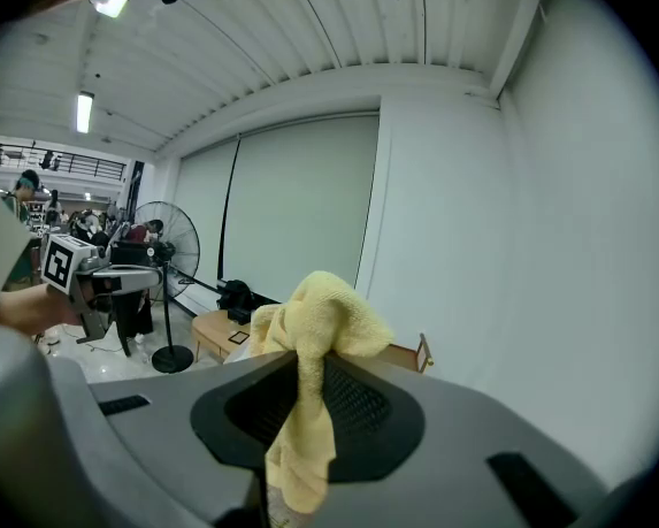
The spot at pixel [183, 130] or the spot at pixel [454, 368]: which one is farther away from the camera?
the spot at pixel [183, 130]

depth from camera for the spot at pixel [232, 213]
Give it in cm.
189 centimetres

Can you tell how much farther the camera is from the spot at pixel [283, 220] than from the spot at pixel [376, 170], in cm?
47 centimetres

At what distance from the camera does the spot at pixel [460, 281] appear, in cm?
101 centimetres

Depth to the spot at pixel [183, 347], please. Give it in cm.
130 centimetres

